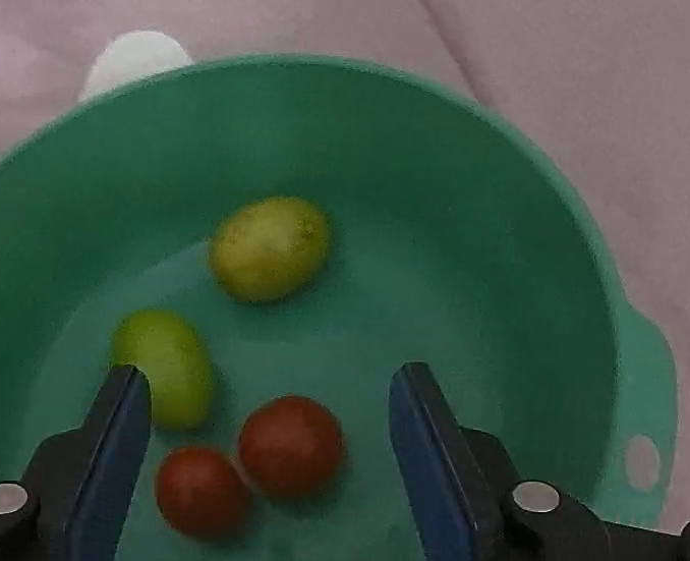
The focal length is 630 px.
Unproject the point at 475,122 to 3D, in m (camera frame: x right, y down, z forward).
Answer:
(0.039, -0.045, 0.177)

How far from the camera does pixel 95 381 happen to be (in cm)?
21.8

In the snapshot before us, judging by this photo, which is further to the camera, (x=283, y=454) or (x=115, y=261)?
(x=115, y=261)

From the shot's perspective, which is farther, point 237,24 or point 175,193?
point 237,24

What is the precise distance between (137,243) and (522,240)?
14.5 centimetres

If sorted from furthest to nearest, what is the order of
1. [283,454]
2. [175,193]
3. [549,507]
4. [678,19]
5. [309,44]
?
[309,44] → [678,19] → [175,193] → [283,454] → [549,507]

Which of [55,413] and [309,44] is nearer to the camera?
[55,413]

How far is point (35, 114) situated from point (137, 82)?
0.554 ft

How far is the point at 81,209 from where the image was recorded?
8.43 inches

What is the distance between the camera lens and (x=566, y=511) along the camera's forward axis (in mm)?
81

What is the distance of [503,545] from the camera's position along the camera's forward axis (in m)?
0.078

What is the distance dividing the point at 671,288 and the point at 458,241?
0.347ft

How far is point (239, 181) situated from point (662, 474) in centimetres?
17.7

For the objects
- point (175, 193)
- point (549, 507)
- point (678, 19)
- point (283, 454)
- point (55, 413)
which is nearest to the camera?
point (549, 507)

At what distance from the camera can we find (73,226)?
0.705 feet

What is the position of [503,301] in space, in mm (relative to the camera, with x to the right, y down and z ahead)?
(51, 7, 196)

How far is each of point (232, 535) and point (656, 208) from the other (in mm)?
216

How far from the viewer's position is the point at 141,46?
0.338 metres

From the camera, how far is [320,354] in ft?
0.731

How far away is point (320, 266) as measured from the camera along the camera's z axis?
22.7cm

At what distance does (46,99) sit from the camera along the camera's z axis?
0.331 meters

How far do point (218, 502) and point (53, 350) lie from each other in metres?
0.092

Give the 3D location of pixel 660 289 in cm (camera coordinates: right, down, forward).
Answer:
(13.3, 0.7, 24.1)
